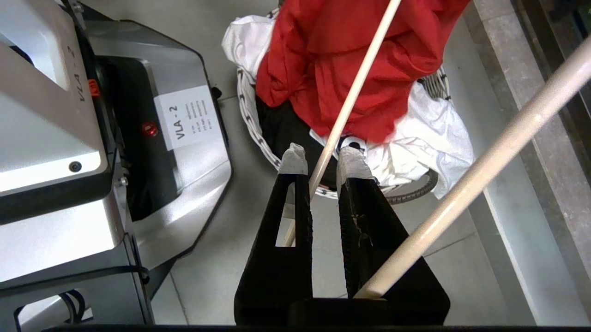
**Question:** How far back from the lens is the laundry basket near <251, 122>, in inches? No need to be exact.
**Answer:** About 19 inches from the camera.

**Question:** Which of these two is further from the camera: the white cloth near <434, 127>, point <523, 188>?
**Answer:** That's point <523, 188>.

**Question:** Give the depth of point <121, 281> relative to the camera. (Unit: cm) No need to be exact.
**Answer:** I'd estimate 29 centimeters.

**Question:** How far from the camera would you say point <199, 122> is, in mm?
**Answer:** Close to 535 millimeters.

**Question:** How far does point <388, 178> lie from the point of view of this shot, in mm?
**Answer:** Looks like 440 millimeters.

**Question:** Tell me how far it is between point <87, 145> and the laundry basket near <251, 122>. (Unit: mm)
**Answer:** Approximately 236 millimeters.

